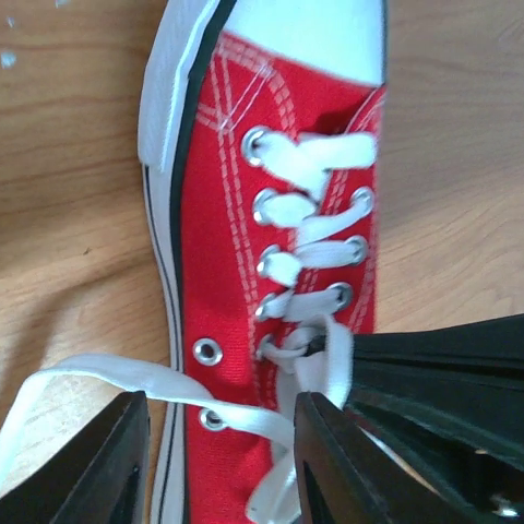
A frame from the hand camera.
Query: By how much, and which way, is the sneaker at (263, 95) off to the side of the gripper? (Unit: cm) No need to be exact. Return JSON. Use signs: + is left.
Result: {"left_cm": -1}
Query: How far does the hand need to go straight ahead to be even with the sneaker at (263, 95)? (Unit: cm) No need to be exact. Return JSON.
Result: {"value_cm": 5}
